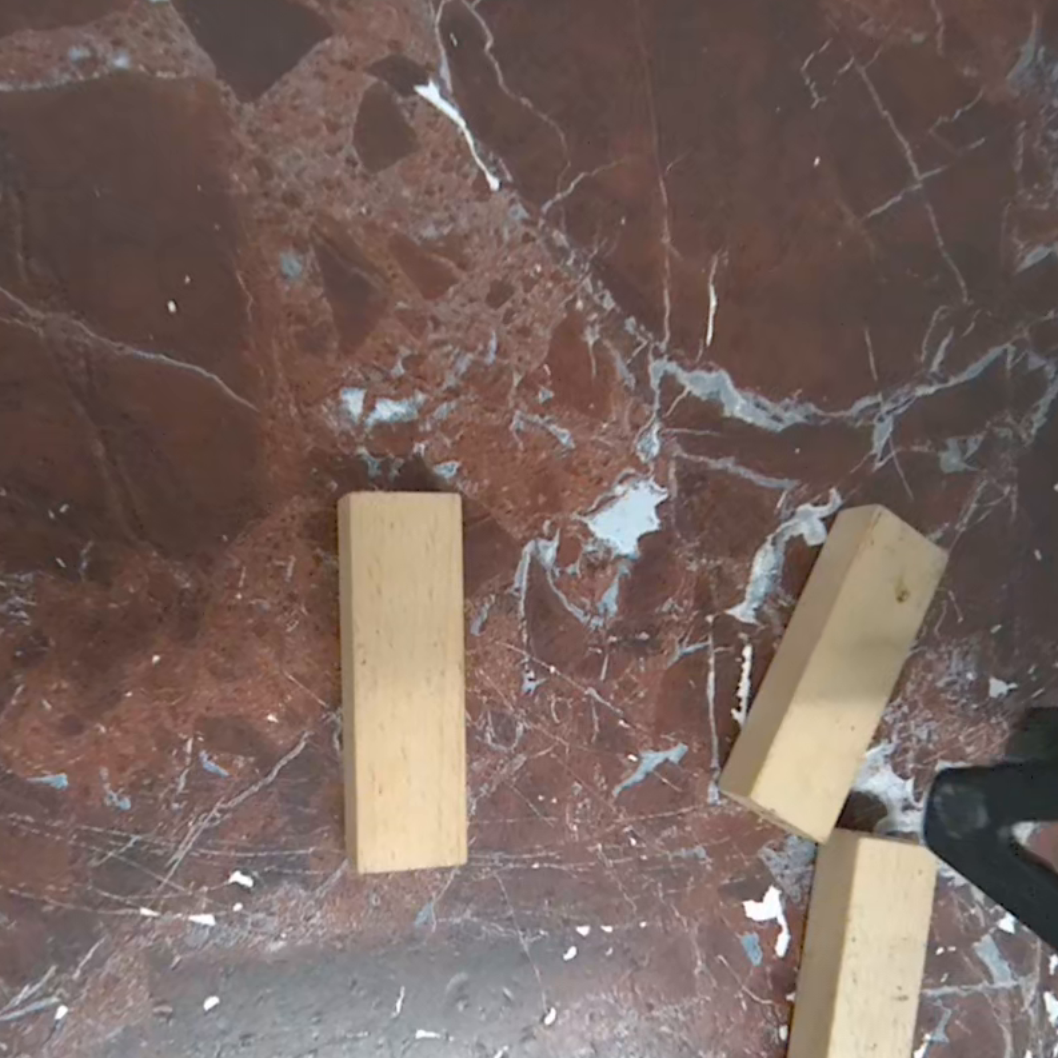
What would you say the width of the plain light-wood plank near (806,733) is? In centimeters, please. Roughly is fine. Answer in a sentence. To grasp the plain light-wood plank near (806,733), the gripper must open about 3 cm.
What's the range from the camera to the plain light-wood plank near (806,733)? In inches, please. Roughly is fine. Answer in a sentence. Measured from the camera, the plain light-wood plank near (806,733) is 9 in away.
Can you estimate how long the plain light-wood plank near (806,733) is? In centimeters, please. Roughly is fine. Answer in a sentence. The actual length of the plain light-wood plank near (806,733) is close to 8 cm.
